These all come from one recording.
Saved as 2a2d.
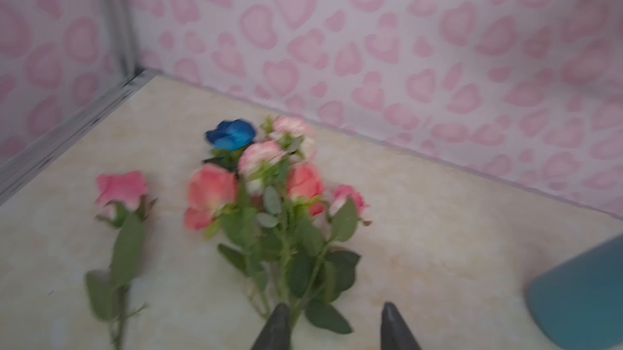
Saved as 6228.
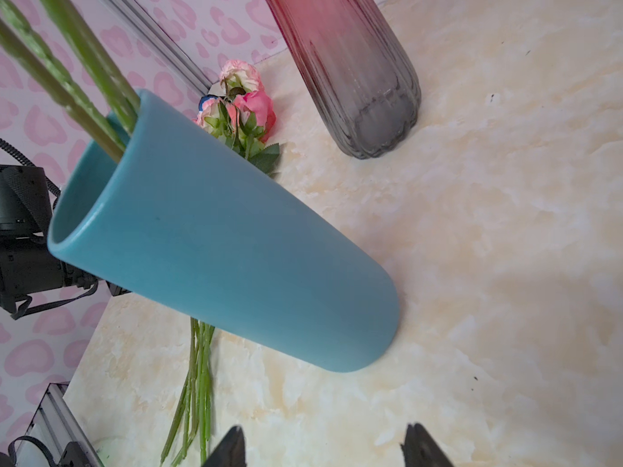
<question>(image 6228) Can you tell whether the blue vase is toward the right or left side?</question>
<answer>left</answer>
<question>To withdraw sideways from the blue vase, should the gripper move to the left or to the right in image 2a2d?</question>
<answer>left</answer>
